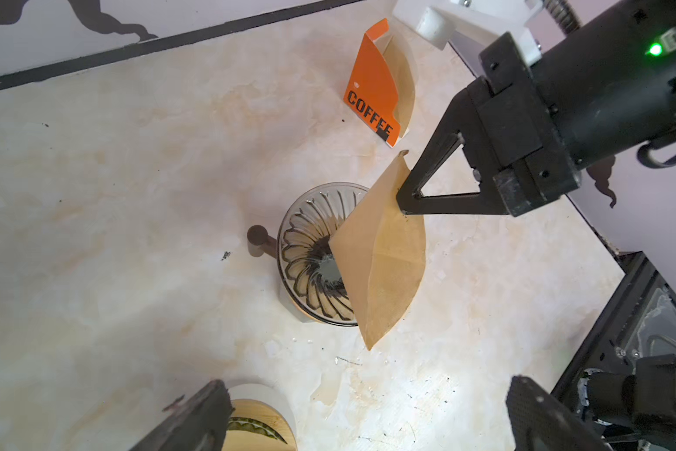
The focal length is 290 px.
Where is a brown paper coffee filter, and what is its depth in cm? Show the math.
Location: (378, 243)
Endpoints: (336, 262), (425, 240)
Size in the image = √((425 - 336)² + (262 - 240)²) = 92 px
True size ≈ 7.0 cm
Distance from the camera = focal length · true size / size in the image = 290 · 7.0 / 92 = 22.1 cm
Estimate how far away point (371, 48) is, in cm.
38.9
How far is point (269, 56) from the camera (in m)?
0.469
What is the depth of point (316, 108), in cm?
46.5
